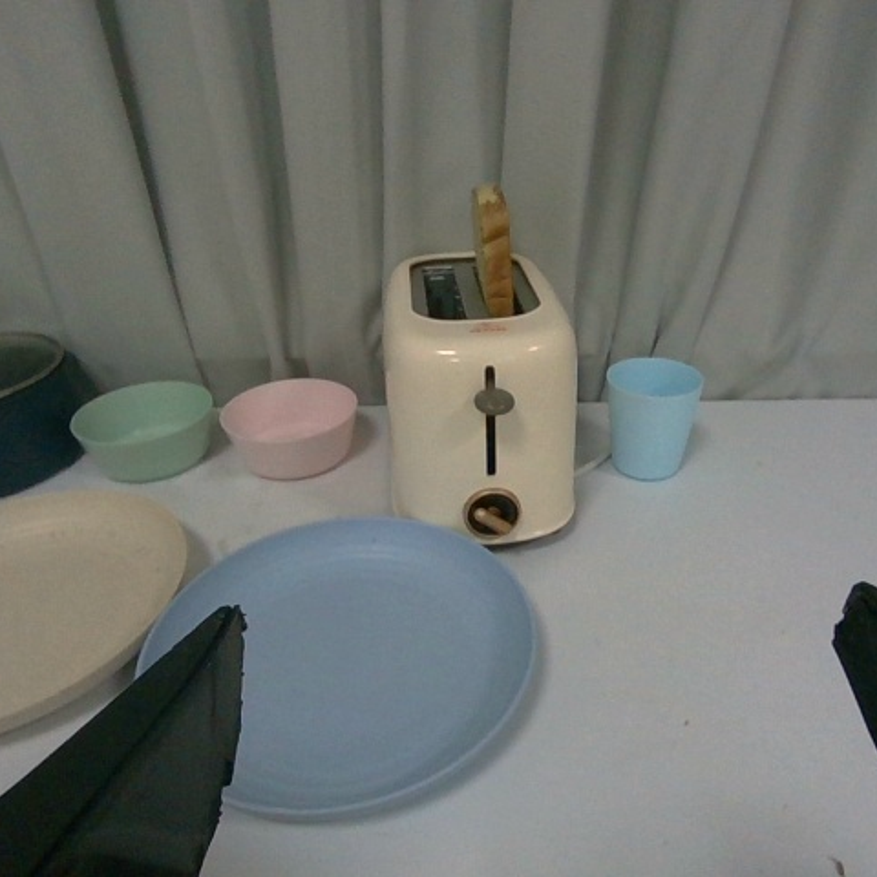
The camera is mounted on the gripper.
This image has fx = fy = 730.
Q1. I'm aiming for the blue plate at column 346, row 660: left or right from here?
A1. Left.

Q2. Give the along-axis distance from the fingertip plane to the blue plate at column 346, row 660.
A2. Estimated 0.240 metres.

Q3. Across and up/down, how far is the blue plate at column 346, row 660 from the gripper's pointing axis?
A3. It's 0.073 metres to the left and 0.262 metres down.

